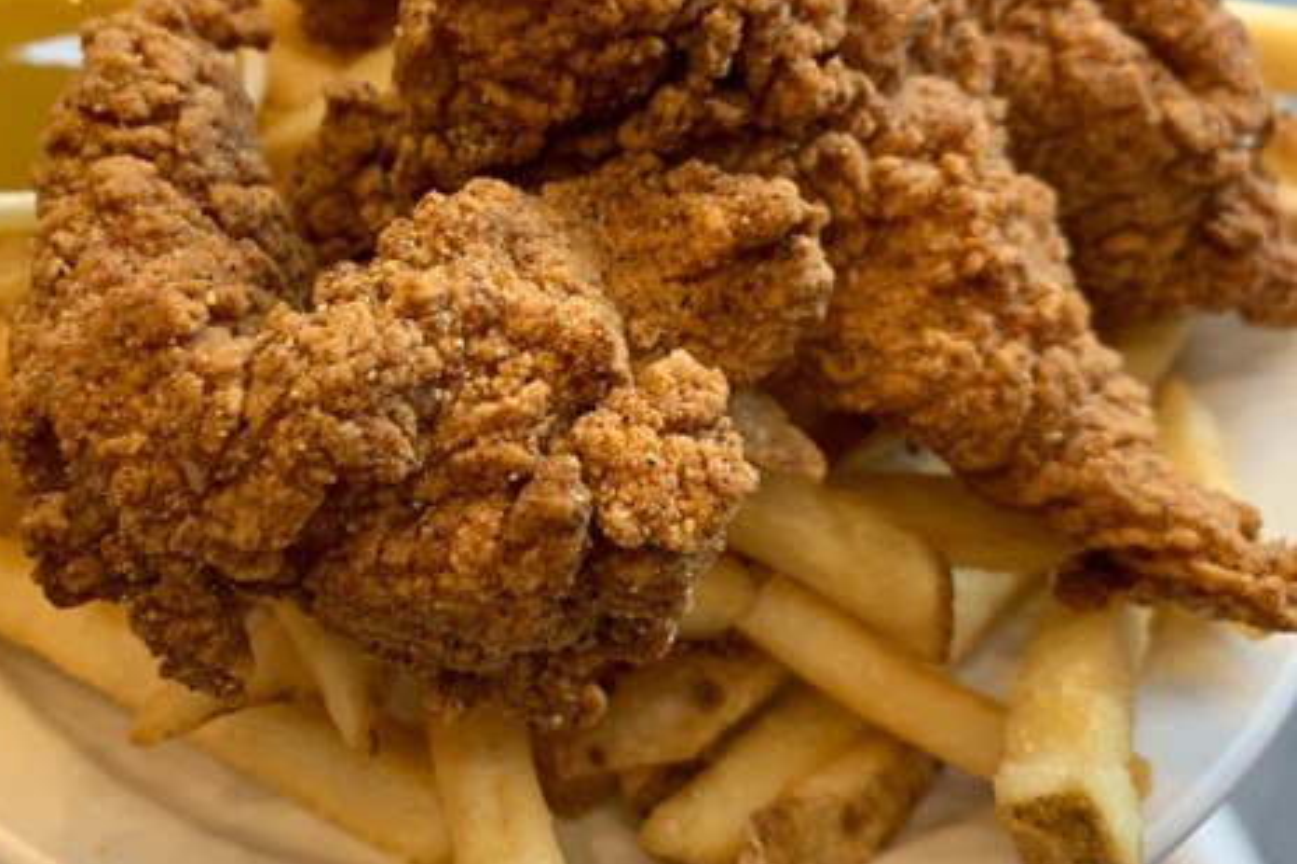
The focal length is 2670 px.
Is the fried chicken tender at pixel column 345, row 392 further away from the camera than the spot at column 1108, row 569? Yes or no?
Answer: no
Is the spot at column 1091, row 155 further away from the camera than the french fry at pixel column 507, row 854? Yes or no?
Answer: yes
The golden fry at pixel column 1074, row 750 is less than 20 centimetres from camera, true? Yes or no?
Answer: no
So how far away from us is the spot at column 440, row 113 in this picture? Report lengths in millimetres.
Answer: 364 millimetres
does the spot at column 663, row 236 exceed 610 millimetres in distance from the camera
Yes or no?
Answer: no
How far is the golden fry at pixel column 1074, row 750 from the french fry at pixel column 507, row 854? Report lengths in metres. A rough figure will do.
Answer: 0.07 metres
